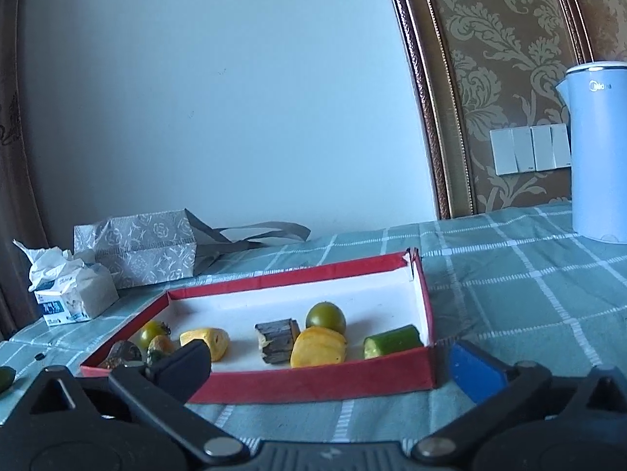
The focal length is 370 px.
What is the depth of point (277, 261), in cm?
59.2
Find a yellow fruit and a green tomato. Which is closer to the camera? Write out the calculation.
Yellow fruit: pixel (319, 345), depth ≈ 26.9 cm
Green tomato: pixel (325, 314), depth ≈ 30.5 cm
Comparison: 26.9 < 30.5
Closer to the camera: yellow fruit
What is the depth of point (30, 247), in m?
0.92
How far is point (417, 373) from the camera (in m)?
0.22
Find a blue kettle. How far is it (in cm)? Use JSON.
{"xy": [623, 184], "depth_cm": 33.7}
